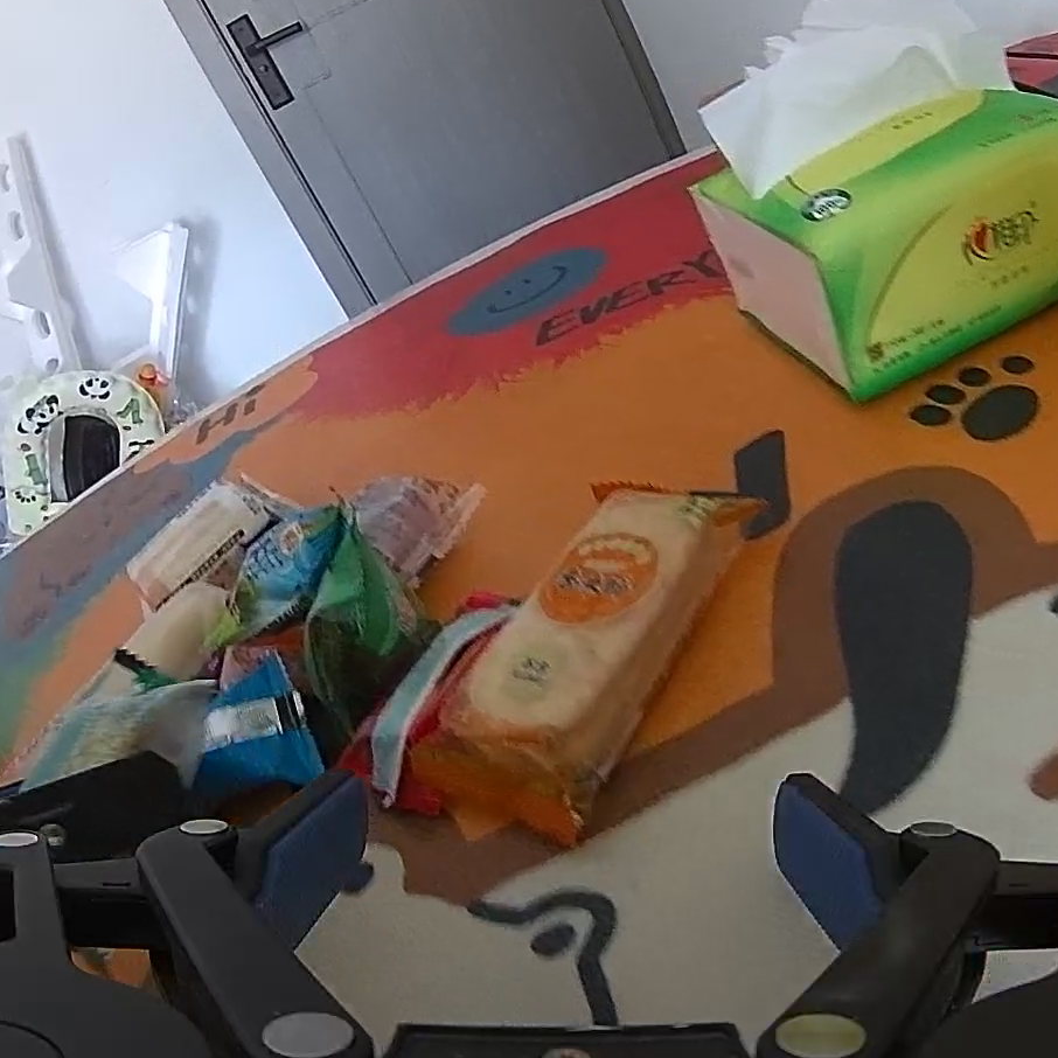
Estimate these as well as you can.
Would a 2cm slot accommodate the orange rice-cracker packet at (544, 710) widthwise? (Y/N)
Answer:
N
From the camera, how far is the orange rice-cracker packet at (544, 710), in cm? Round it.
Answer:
I'd say 19cm.
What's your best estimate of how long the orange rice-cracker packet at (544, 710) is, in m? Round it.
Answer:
Estimated 0.09m.
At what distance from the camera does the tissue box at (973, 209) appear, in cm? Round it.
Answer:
Approximately 23cm.
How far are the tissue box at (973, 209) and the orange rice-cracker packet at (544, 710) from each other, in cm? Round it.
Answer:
Looks like 19cm.
